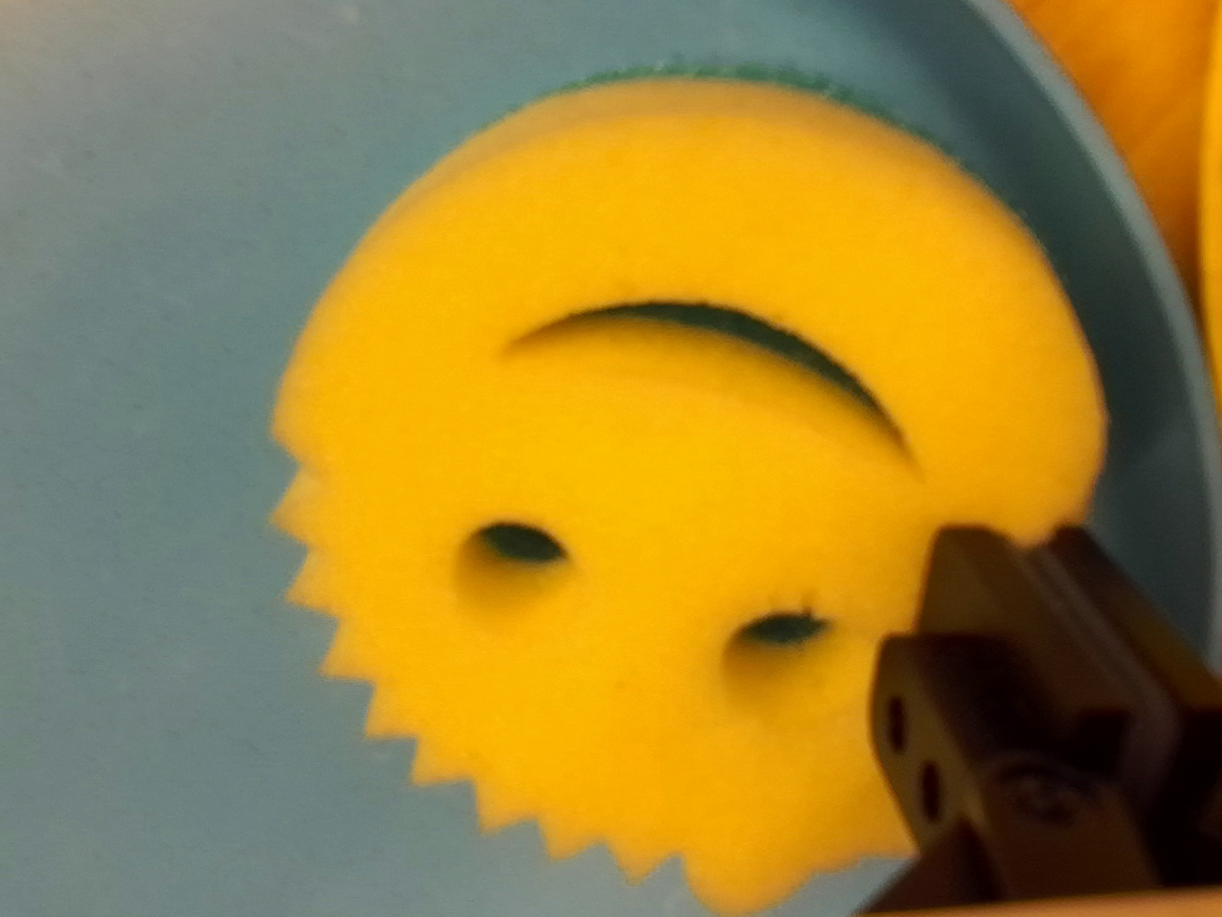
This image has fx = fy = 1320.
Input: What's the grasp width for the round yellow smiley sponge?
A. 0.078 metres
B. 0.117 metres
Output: A
